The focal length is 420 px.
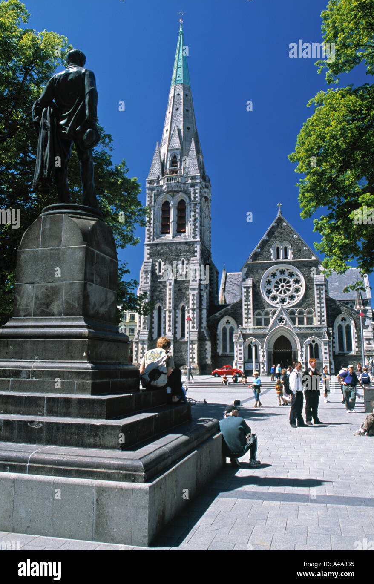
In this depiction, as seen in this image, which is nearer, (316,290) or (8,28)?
(8,28)

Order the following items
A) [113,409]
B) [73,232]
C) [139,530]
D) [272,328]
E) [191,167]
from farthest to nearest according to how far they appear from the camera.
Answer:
[191,167] → [272,328] → [73,232] → [113,409] → [139,530]

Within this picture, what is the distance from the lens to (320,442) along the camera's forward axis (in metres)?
9.27

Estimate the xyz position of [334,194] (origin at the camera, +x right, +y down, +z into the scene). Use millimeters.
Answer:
(4942, -3262, 14218)

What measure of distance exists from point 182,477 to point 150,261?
39365 millimetres

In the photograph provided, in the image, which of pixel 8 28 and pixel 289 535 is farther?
pixel 8 28

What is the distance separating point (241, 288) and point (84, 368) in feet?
121

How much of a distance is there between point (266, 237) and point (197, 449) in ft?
122

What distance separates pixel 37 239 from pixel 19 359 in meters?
1.57

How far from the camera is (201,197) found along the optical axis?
44580mm

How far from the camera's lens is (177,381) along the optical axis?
6.31m

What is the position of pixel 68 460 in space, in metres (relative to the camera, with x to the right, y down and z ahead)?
(-1.08, 1.54, 3.85)

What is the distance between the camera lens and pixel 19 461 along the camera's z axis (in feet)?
13.0

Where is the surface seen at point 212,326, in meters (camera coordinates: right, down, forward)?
(2.48, 3.42, 41.44)

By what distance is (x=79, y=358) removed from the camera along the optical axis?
15.8ft

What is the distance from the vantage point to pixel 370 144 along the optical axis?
13472mm

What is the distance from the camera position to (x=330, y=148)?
1394 cm

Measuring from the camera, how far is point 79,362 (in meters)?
4.79

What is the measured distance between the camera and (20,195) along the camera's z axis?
12.9 metres

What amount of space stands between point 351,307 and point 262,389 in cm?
1755

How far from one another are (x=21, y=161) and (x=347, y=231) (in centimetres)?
1046

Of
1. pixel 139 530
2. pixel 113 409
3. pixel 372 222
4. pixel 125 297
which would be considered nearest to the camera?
pixel 139 530
